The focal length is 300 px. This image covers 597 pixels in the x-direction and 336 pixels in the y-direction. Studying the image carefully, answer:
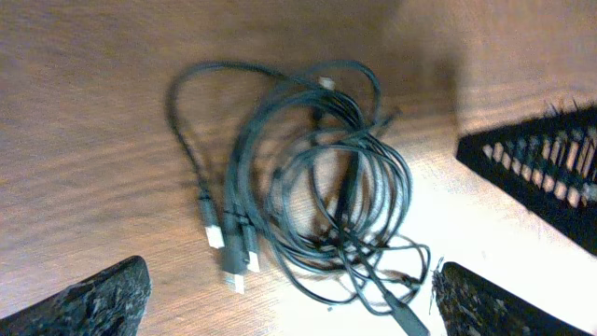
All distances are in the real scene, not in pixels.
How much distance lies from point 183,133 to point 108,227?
63 millimetres

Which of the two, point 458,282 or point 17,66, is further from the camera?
point 17,66

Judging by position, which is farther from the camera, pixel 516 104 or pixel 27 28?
pixel 516 104

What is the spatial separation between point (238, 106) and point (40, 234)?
11.9 centimetres

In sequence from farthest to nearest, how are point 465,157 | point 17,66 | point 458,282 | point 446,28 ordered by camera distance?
point 446,28 → point 465,157 → point 17,66 → point 458,282

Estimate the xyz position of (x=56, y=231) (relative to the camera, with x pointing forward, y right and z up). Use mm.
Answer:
(150, -122, -32)

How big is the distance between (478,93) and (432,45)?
6.7cm

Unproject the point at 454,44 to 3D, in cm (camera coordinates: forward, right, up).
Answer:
(24.9, 12.9, 10.3)

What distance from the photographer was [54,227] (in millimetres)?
149

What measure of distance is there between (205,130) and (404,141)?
0.148 m

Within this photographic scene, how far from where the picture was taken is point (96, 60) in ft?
0.498

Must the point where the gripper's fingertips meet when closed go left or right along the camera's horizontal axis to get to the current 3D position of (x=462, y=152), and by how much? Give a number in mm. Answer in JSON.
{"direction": "right", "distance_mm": 98}

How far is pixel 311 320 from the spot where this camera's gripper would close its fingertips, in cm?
13.9

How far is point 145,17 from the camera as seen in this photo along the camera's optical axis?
159 mm

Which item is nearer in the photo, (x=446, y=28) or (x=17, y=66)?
(x=17, y=66)

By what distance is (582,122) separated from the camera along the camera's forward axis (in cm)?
13.3

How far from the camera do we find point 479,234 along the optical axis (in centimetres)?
27.9

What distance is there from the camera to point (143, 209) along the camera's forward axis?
165 millimetres

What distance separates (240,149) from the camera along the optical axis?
0.182 metres

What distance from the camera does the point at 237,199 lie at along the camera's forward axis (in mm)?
182

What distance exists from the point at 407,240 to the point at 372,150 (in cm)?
8.4

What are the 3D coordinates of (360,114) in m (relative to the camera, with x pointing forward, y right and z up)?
(0.205, 0.041, 0.037)

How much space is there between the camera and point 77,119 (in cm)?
15.0

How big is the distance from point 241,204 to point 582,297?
0.439 metres

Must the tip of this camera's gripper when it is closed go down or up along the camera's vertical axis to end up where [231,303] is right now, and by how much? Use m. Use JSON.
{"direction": "down", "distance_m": 0.051}

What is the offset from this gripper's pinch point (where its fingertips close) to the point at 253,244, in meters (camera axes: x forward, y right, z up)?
(0.089, -0.027, -0.012)

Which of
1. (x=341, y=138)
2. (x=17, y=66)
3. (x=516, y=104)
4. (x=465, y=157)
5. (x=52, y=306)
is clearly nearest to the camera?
(x=52, y=306)
